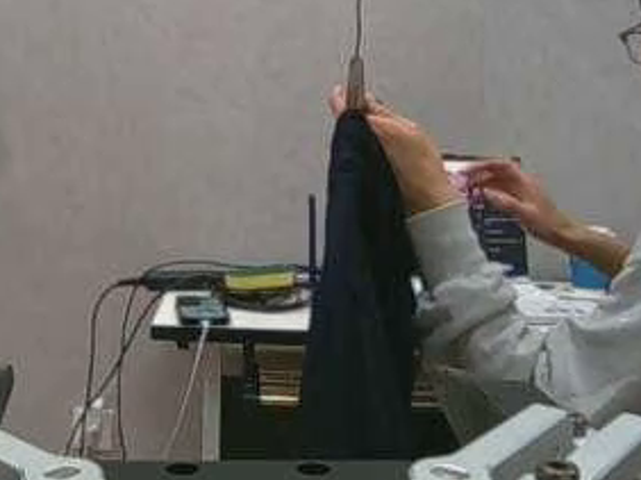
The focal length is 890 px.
**Question:** Where along the depth axis is the garment located at (358, 308), counting from the camera? I need it in feet. Leave out the unit.
**Answer:** 2.8

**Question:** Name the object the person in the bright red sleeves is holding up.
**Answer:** The sleeves are grey, not red; they're holding a dark cloth.

**Question:** What distance separates the spot at pixel (326, 114) from the camera? I need it in feet. Leave out the unit.
**Answer:** 5.9

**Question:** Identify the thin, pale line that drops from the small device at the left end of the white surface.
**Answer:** It is a white cable.

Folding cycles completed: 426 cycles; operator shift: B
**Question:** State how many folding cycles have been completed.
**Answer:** 426 folding cycles have been completed.

**Question:** How big is the depth gap between the spot at pixel (448, 89) and the spot at pixel (269, 310)? I need it in feet. Leave out the unit.
**Answer:** 1.3

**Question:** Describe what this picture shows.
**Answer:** A person reaches in from the right to hold the top of a dark hanging cloth, in front of a white table with electronics and cables against a plain wall.

